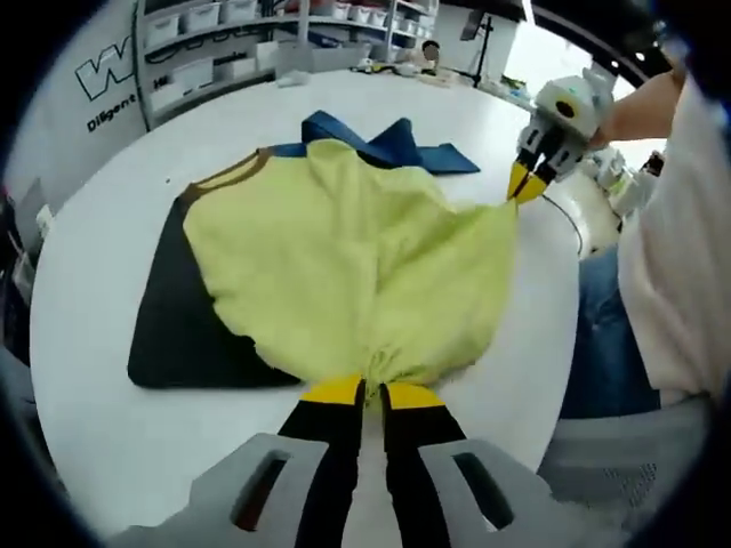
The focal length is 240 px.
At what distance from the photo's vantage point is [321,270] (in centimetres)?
18.4

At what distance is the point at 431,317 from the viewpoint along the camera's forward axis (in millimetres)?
170

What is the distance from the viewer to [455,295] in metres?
0.188

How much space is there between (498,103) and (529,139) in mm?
1281

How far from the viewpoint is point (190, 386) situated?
13.0cm

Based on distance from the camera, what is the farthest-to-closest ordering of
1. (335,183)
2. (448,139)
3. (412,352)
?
(448,139)
(335,183)
(412,352)

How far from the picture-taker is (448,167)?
1.105 feet

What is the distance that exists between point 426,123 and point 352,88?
1.307 feet

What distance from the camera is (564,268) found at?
0.244 m

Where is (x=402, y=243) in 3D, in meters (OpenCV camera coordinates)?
(0.028, -0.027, 0.209)

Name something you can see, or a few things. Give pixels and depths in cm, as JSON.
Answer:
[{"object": "blue cloth", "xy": [394, 147], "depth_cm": 32.7}, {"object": "dark template", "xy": [171, 331], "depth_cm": 14.9}]

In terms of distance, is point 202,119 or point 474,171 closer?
point 474,171

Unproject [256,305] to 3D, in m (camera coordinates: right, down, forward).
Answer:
(-0.088, 0.024, 0.172)

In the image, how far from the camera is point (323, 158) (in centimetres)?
27.3

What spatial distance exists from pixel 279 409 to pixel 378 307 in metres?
0.101

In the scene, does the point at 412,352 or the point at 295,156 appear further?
the point at 295,156

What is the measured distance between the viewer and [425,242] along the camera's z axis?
217 mm

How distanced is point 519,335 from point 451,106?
2.574ft
